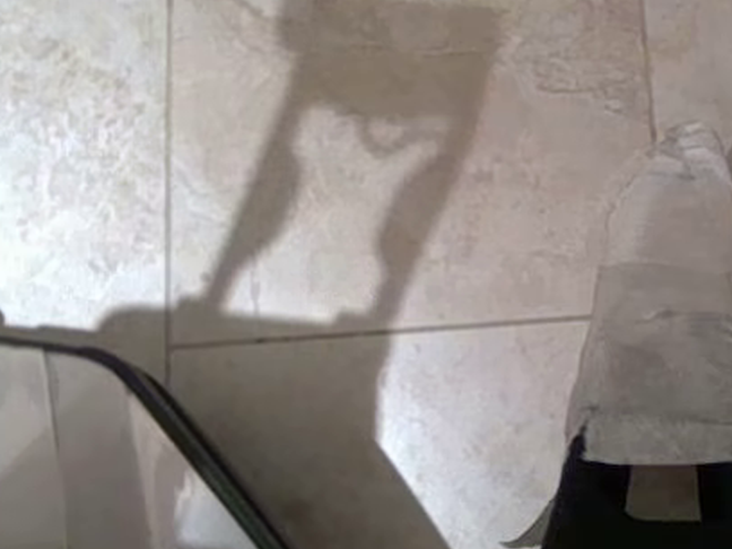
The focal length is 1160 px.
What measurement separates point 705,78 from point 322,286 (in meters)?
0.29

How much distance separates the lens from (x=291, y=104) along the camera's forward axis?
2.649ft

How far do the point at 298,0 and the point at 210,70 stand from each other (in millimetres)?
76

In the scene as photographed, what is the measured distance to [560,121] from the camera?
0.78 m

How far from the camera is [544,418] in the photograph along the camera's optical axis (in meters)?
0.75

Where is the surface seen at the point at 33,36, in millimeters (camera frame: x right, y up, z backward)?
(-219, 162, -841)

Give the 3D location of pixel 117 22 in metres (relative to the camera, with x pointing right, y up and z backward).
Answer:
(-0.164, 0.173, -0.835)

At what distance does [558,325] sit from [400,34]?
22.8cm

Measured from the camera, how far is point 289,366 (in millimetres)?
779

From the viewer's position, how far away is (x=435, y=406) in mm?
761

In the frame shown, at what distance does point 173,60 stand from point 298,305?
0.626 feet

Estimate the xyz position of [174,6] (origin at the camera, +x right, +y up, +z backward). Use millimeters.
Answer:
(-127, 185, -831)

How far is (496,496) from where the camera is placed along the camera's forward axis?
745mm

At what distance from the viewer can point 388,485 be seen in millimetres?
757

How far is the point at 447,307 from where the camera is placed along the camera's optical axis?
76.9 centimetres

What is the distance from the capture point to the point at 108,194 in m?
0.81
